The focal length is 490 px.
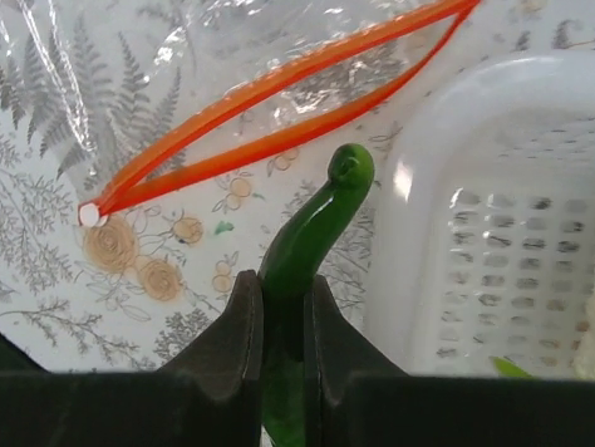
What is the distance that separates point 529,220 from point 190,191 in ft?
0.622

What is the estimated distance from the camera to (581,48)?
234 mm

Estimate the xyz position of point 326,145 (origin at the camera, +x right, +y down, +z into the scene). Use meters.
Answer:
(0.016, -0.043, 0.272)

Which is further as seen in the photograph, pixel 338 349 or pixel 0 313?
pixel 0 313

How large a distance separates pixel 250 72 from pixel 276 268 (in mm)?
177

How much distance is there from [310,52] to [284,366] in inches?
7.46

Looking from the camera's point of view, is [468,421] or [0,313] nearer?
[468,421]

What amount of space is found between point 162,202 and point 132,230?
0.095 feet

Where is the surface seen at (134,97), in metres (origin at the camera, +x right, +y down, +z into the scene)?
(-0.098, -0.076, 0.295)

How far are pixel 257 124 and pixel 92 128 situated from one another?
0.109 metres

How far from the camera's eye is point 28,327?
1.136 feet

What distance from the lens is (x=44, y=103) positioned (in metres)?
0.311

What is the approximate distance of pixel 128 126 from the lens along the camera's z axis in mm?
299

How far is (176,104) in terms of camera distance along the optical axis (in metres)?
0.289

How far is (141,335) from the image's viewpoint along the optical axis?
325 mm

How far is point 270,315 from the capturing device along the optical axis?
0.107 m

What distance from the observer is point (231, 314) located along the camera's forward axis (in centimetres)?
10.7

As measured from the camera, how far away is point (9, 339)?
0.356m

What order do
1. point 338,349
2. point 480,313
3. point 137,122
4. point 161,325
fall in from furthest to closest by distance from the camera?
point 161,325
point 137,122
point 480,313
point 338,349

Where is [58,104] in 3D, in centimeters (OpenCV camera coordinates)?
(-15.1, -7.5, 30.8)

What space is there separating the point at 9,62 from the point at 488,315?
330mm

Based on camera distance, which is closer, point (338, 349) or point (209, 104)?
point (338, 349)

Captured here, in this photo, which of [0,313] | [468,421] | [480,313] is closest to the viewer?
[468,421]
